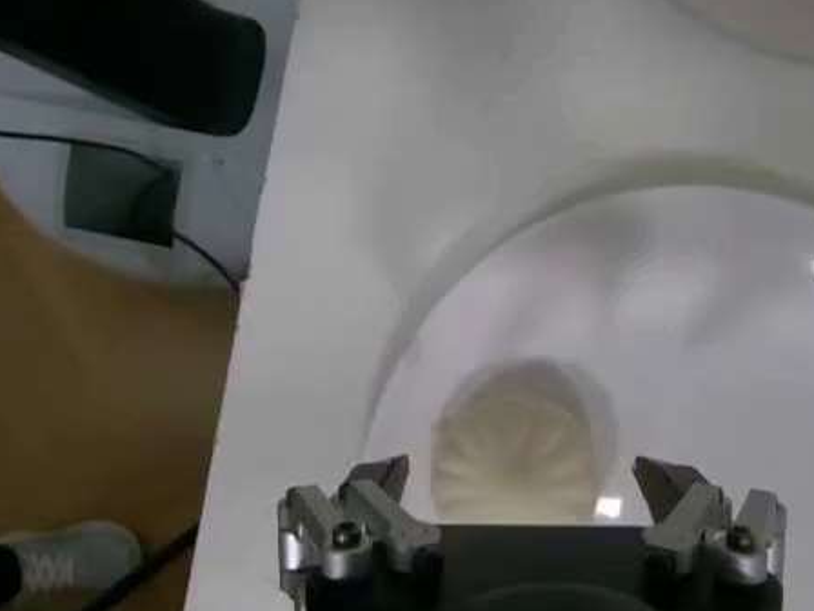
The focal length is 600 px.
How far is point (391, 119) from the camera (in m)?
0.309
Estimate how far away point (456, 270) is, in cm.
30.6
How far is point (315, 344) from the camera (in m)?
0.307
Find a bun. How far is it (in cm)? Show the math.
Position in the image: (524, 486)
Edges: (433, 460), (591, 460)
Size in the image = 591 - 433 = 158 px
Actual size ≈ 7.8 cm
Depth = focal length · actual size / size in the image = 600 · 7.8 / 158 = 29.6 cm
